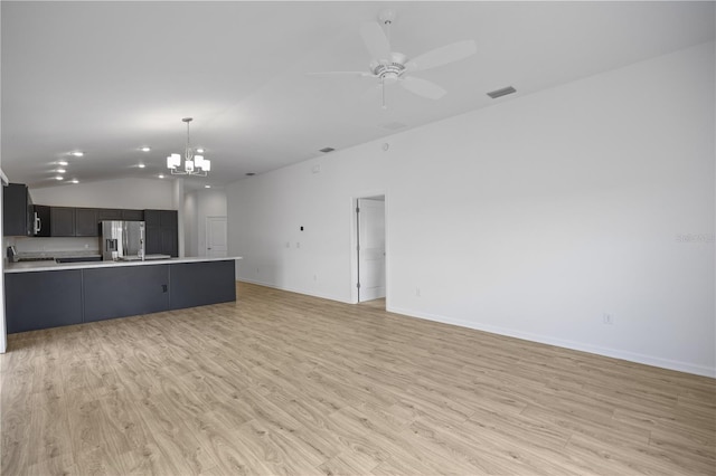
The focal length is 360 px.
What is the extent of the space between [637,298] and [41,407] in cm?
530

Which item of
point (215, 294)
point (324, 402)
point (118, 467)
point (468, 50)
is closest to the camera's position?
point (118, 467)

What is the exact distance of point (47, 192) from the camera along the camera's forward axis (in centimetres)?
838

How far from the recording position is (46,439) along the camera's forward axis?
2.26 m

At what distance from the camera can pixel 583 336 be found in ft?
12.8

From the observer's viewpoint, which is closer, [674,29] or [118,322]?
[674,29]

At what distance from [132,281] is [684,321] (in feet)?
23.6

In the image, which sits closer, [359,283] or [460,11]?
[460,11]

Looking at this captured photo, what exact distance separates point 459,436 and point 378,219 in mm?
5016

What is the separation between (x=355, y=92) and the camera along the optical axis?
3971 millimetres

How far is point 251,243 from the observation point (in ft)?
31.1

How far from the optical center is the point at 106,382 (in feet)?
10.3

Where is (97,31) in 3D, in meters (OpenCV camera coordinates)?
(-1.71, -1.35, 2.34)

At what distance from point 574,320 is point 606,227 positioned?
108 centimetres

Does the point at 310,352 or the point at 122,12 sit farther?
the point at 310,352

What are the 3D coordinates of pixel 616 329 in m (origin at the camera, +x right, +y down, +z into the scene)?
(2.69, 0.95, 3.69)

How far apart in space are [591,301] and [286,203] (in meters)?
6.16

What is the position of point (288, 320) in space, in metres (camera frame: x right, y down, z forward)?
(-1.07, 1.26, 5.44)

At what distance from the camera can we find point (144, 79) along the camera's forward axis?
10.4ft

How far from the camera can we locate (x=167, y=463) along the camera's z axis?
2.03m

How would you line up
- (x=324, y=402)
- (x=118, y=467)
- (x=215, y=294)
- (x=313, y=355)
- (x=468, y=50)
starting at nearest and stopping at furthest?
(x=118, y=467) → (x=468, y=50) → (x=324, y=402) → (x=313, y=355) → (x=215, y=294)

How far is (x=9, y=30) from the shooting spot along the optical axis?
2.20 meters

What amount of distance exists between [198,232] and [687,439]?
1248 centimetres
